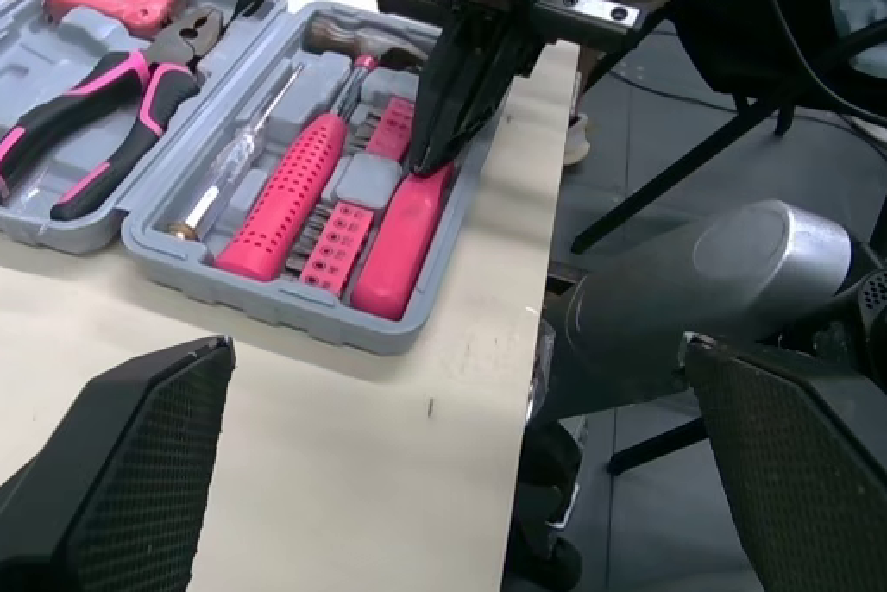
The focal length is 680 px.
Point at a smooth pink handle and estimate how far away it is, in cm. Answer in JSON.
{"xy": [401, 235], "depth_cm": 26.1}
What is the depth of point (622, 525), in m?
0.968
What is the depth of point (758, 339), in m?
0.367
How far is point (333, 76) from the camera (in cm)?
32.5
